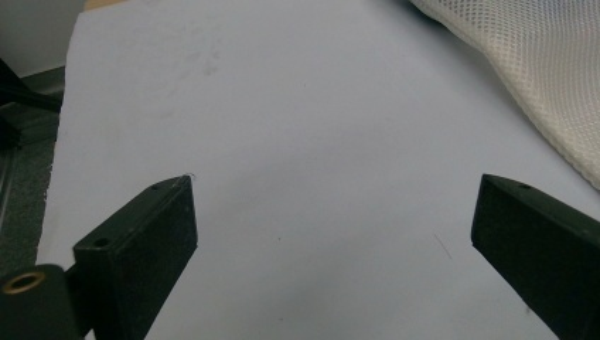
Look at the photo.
How far from the camera would you say the bag at pixel column 538, row 64 is? Report lengths in millimetres. Format: JSON
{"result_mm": 193}

In terms of distance to the camera, which is greater: the point at column 512, row 159 or the point at column 367, row 36? Format: JSON
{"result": "point at column 367, row 36"}

How far into the scene is the point at column 135, row 98, counting from the camera? Report lengths in millimetres. Format: JSON
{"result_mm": 244}

Depth ordering question: the point at column 221, row 220 in front of the point at column 329, row 29 relative to the camera? Format: JSON
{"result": true}

